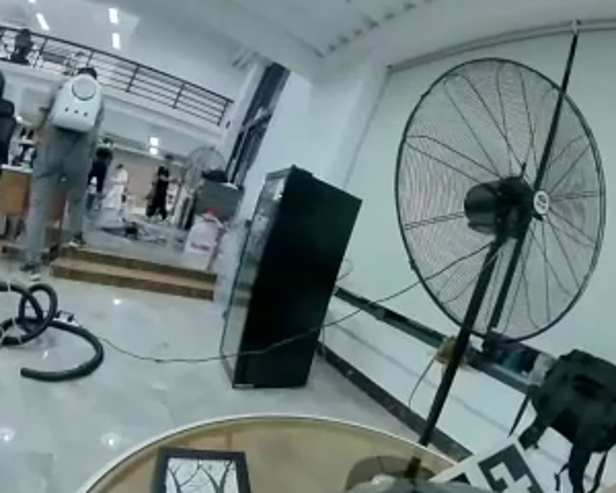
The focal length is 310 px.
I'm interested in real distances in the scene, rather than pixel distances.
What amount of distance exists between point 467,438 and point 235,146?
28.127ft

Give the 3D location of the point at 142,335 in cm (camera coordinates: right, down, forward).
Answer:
(-104.6, 49.7, 189.9)

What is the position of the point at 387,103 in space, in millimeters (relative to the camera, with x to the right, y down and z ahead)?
(655, -1342, 2817)

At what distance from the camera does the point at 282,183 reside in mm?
1498

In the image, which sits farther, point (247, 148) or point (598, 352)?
point (247, 148)

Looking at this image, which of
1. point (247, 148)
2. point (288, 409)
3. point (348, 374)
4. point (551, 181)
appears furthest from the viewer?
point (247, 148)

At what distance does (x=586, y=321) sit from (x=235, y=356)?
1716 mm

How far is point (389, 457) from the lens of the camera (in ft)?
1.558

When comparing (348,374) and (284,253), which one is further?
(348,374)

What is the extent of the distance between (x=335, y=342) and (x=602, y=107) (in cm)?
224.5

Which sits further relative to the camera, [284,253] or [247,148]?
[247,148]

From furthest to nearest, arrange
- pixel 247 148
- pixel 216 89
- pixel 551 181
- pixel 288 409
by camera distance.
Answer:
pixel 216 89 → pixel 247 148 → pixel 288 409 → pixel 551 181

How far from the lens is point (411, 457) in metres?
0.473

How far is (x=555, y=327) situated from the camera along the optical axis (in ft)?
3.624

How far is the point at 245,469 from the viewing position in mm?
349

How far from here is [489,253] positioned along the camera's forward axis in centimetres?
82.7

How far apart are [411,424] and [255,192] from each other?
3.842 m

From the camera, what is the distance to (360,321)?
2.031 m

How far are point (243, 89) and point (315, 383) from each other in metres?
8.625

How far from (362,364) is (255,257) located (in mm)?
979

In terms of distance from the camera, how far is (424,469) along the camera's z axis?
17.72 inches

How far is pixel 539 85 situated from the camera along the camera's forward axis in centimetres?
72.3

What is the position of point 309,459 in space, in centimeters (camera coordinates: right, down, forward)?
(-1.8, 34.7, 44.9)
